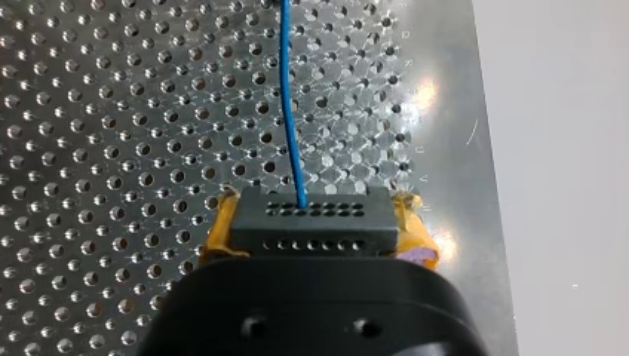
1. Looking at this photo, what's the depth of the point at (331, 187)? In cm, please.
It's about 31.0 cm away.
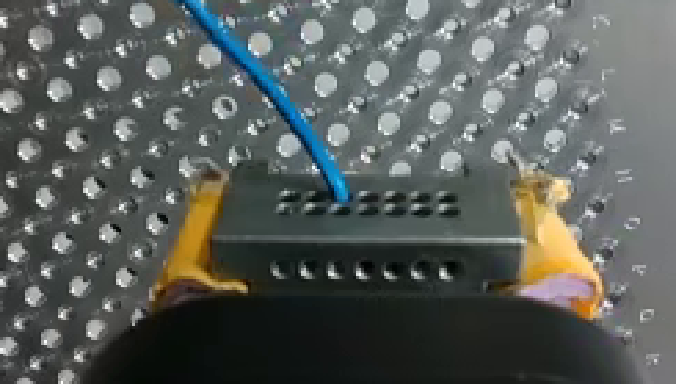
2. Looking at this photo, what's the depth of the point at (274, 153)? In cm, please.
It's about 32.6 cm away.
